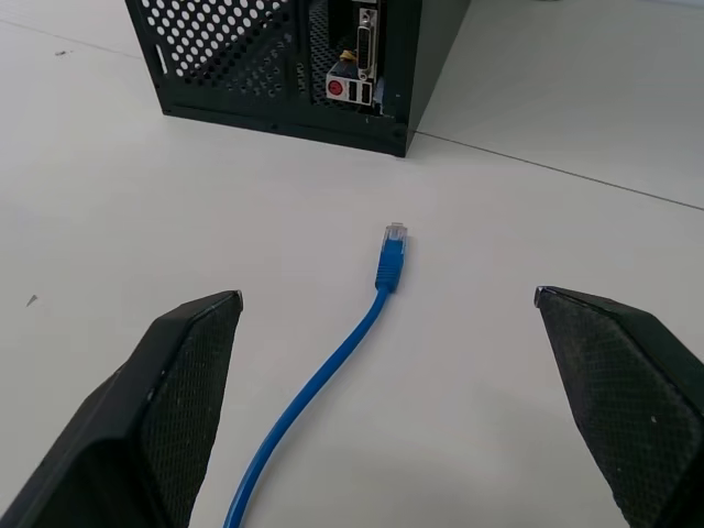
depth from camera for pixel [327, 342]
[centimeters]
~18.4 cm
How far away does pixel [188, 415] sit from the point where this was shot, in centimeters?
~7.1 cm
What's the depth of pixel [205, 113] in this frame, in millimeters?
~312 mm
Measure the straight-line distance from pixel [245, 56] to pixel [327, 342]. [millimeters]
~195 mm
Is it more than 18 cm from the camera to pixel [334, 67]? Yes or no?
yes
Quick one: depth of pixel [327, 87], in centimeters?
~26.8 cm
